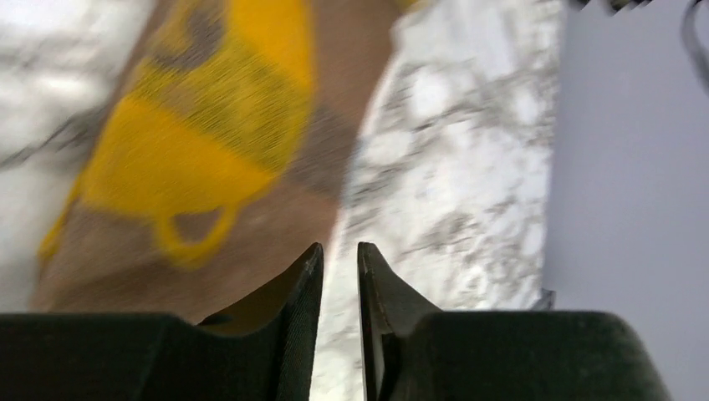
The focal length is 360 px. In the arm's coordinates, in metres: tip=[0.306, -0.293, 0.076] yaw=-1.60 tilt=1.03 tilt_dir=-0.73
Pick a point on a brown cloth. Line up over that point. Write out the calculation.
Brown cloth: at (107, 273)
Spot straight below the gripper: (259, 228)
Offset right in the image ≈ -0.070 m
Offset up in the image ≈ -0.004 m
Image right, in the arm's axes = (cos(yaw), sin(yaw)) = (cos(-1.60), sin(-1.60)) = (-0.029, -1.000)
Image up, in the arm's axes = (-sin(yaw), cos(yaw)) = (1.000, -0.029)
Move = offset right * image right + offset up * image up = -0.070 * (-0.029, -1.000) + (-0.004) * (1.000, -0.029) = (-0.002, 0.070) m
Goal = tip + move = (0.306, -0.293) + (-0.002, 0.070) = (0.304, -0.223) m
Length of the move = sqrt((-0.002)^2 + 0.070^2) = 0.070 m
Lined up before moving (within 0.02 m)? 0.070 >= 0.02, so no
